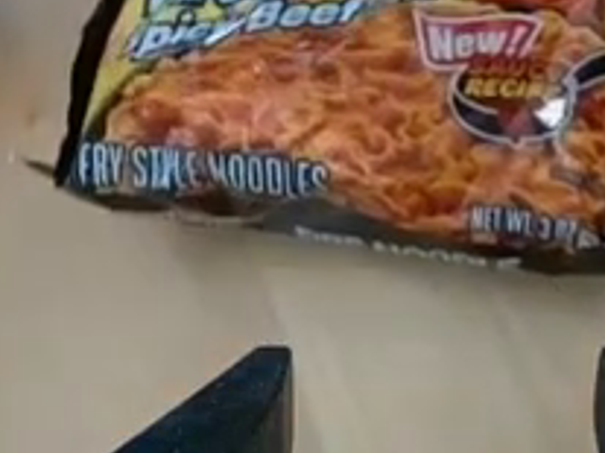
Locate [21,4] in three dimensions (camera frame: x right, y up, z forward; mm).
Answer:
(-82, 65, 280)

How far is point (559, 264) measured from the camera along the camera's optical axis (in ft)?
0.641

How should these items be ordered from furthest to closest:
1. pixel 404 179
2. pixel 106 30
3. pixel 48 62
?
pixel 48 62 > pixel 106 30 > pixel 404 179

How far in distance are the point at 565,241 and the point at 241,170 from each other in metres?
0.069

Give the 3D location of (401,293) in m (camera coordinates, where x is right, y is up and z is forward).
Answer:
(0.023, -0.016, 0.219)

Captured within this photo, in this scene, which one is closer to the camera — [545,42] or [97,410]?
[545,42]

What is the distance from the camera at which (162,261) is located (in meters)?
0.241

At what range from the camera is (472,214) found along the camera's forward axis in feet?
0.627

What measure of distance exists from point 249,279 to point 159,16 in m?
0.066

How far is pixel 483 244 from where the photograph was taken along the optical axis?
192 mm

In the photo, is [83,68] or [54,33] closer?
[83,68]

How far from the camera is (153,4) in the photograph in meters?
0.221

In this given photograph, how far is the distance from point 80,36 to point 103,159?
0.239ft

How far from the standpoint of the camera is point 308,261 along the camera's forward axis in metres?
0.229

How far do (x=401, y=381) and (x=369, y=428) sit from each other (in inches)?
0.50

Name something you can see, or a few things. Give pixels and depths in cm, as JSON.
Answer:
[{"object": "dark red-brown Maruchan packet", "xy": [390, 51], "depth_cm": 20.3}]

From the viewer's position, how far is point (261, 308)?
0.751 feet

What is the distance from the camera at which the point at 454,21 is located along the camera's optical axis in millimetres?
202
